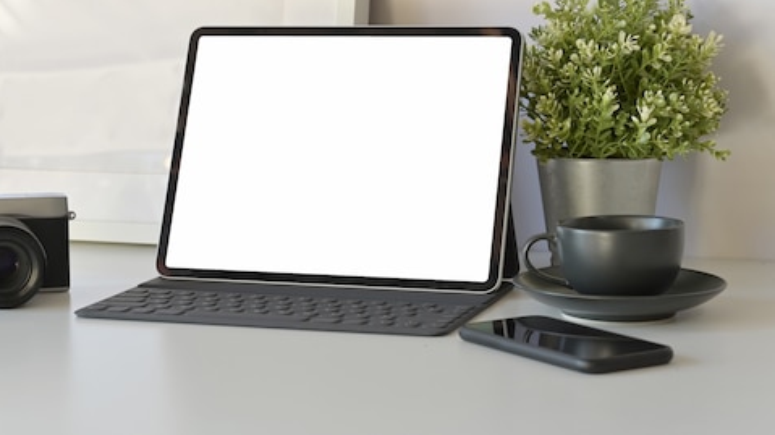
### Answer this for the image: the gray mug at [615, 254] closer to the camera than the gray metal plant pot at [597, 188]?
Yes

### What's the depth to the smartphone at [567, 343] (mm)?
The range from the camera to the smartphone at [567, 343] is 1261 millimeters.

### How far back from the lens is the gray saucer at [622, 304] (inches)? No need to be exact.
Measured from the camera, the gray saucer at [622, 304] is 52 inches away.

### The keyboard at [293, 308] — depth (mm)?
The distance from the camera to the keyboard at [293, 308] is 1411 millimeters.

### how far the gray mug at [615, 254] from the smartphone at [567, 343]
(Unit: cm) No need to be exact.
The distance from the gray mug at [615, 254] to the smartphone at [567, 343] is 10 centimeters.

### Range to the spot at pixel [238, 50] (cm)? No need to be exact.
Along the camera's viewing axis, the spot at pixel [238, 50] is 163 centimeters out.

